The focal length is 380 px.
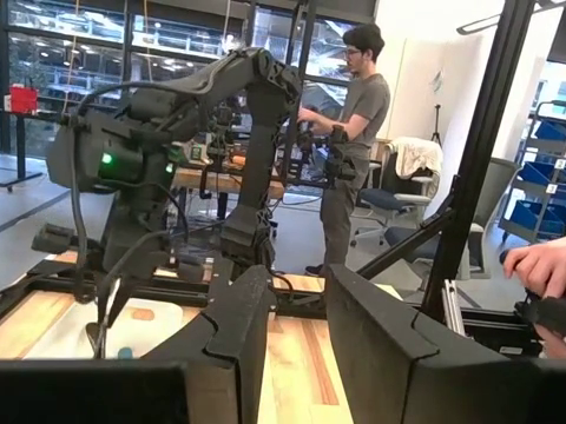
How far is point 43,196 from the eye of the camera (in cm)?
366.1

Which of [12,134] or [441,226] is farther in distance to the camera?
[12,134]

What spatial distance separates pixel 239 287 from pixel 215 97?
1.361 feet

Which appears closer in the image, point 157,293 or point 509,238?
point 157,293

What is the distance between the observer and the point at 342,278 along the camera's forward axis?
96 millimetres

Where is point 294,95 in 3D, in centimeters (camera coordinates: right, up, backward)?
(1.7, 19.1, -63.2)

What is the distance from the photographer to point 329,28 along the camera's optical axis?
14.420ft

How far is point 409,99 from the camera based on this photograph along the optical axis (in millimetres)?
4520

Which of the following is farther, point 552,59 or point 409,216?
point 552,59

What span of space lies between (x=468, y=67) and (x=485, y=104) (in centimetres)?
444.6

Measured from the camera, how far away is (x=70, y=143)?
33.6 cm

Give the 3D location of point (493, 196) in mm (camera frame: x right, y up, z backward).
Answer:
(1204, 91, -2235)

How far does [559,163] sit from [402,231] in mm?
2504

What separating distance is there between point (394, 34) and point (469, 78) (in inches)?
39.62

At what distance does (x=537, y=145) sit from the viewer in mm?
4250

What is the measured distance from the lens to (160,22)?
13.276 feet

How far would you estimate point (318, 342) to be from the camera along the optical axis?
0.636 meters
